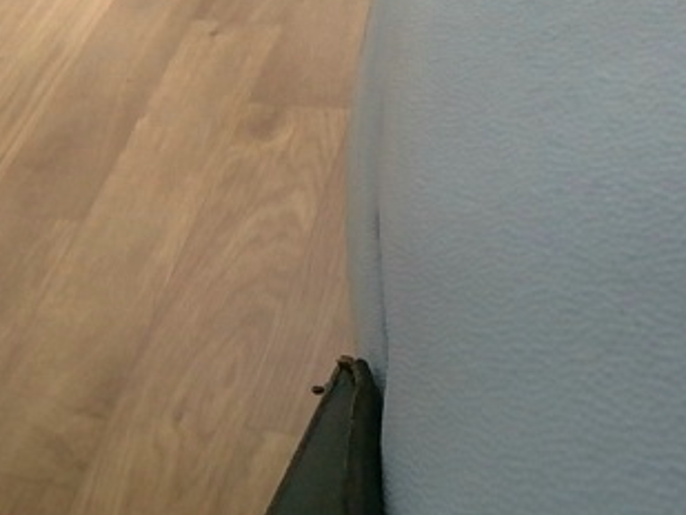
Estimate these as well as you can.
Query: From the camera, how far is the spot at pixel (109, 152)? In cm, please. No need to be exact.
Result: ~90 centimeters
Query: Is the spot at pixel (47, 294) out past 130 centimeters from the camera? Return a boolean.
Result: false
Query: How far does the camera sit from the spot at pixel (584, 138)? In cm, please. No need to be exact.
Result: ~8 centimeters
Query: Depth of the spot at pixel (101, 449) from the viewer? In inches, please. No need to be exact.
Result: ~27 inches
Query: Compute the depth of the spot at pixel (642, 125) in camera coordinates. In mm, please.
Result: ~74 millimeters
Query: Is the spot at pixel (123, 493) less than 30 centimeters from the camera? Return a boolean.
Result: false
